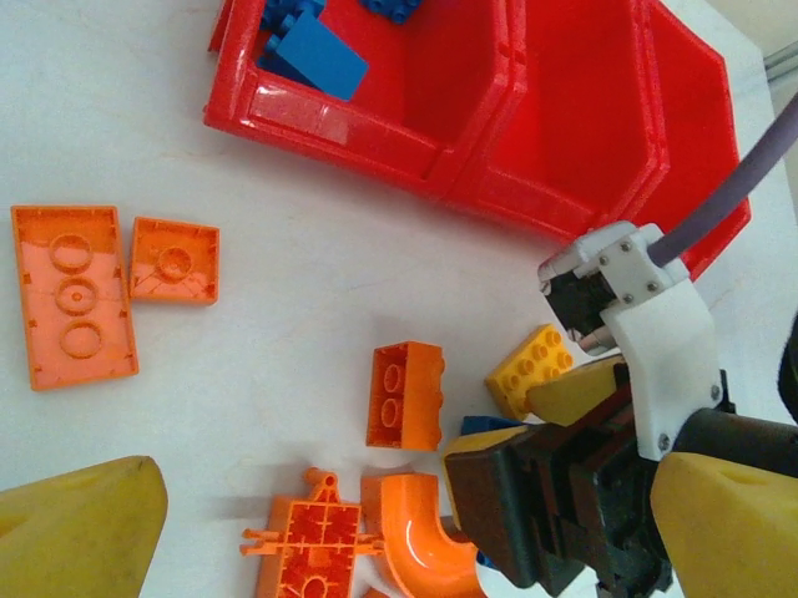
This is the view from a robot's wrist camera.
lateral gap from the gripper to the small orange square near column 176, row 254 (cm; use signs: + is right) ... -9.2
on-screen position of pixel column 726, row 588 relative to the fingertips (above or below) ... below
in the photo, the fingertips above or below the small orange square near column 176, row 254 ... below
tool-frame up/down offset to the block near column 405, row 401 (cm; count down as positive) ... 6.2
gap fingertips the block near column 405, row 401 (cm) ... 12.2
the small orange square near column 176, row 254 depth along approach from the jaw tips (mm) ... 115
